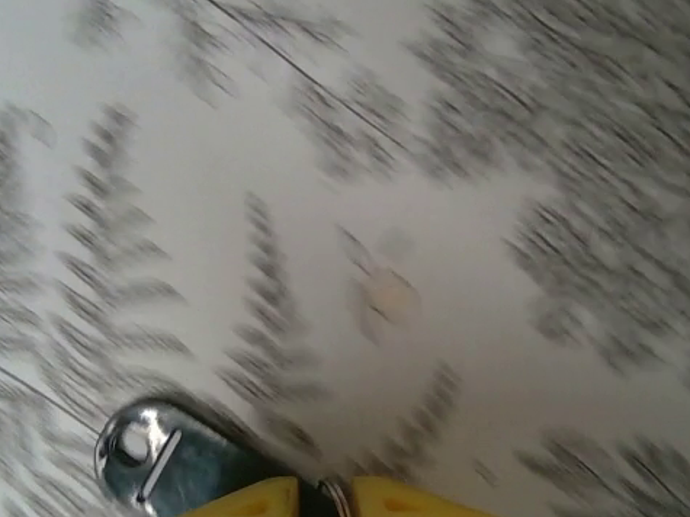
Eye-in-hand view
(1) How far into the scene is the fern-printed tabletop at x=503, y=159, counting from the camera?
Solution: 0.096 m.
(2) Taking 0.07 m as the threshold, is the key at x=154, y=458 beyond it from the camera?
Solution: Yes.
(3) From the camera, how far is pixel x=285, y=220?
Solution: 0.096 m.
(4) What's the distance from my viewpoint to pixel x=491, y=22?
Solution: 0.096 m.
